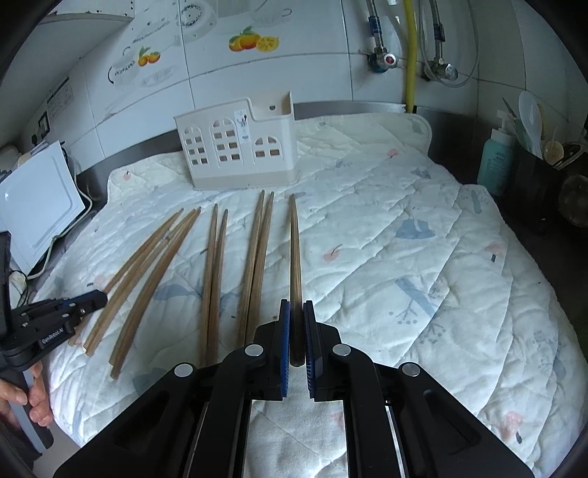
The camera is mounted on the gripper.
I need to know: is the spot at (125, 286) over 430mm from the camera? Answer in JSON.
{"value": false}
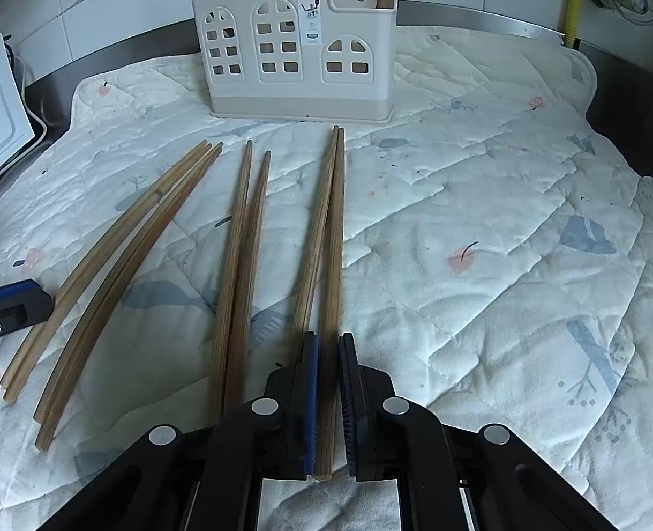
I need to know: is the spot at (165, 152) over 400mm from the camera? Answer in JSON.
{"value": false}
